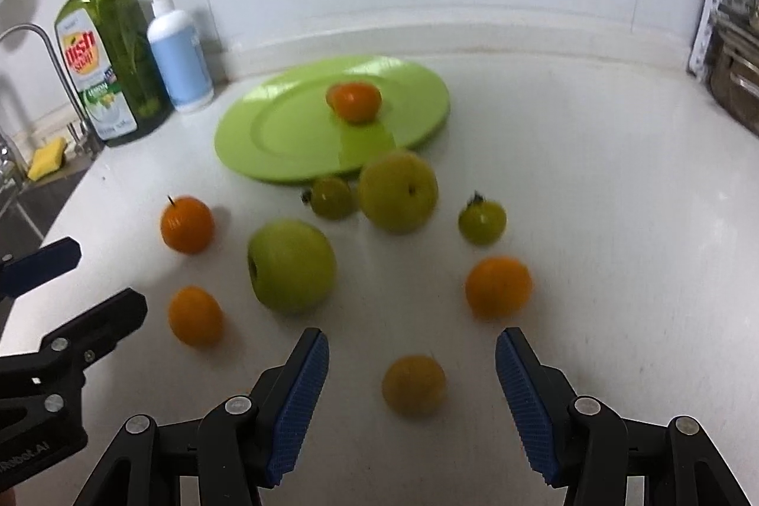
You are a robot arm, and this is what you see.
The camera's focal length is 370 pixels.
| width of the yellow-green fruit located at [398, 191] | 4.8 centimeters |
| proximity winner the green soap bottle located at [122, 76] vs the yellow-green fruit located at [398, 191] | the yellow-green fruit |
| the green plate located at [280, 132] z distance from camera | 31.5 centimeters |
